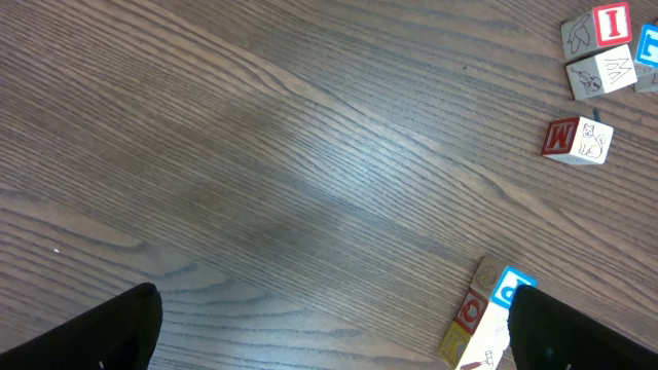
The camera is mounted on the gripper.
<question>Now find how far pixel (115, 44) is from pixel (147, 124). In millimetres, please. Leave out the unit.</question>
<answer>61</answer>
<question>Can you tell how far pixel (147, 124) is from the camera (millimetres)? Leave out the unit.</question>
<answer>244</answer>
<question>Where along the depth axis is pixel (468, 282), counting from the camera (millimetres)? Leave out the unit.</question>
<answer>281</answer>
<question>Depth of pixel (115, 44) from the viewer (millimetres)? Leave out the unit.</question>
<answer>238</answer>
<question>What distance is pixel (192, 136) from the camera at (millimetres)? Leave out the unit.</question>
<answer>248</answer>
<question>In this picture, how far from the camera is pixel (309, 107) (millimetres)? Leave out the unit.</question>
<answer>257</answer>
